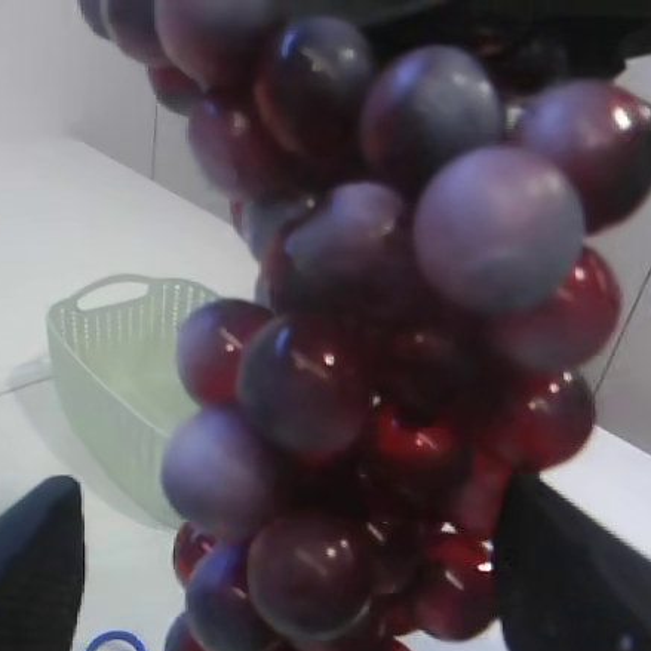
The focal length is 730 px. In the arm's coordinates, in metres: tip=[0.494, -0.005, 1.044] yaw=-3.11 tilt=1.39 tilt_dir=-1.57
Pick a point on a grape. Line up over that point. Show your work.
Grape: at (500, 221)
Spot straight below the gripper: (291, 547)
Offset right in the image ~ 0.017 m
Offset up in the image ~ 0.004 m
Image right, in the arm's axes = (cos(yaw), sin(yaw)) = (cos(-3.11), sin(-3.11)) = (-1.000, -0.032)
Image up, in the arm's axes = (-sin(yaw), cos(yaw)) = (0.032, -1.000)
Move = offset right * image right + offset up * image up = 0.017 * (-1.000, -0.032) + 0.004 * (0.032, -1.000) = (-0.017, -0.005) m
Target = tip + move = (0.494, -0.005) + (-0.017, -0.005) = (0.477, -0.010) m
Length of the move = sqrt((-0.017)**2 + (-0.005)**2) = 0.018 m
Lined up before moving (within 0.02 m)? 0.018 < 0.02, so yes
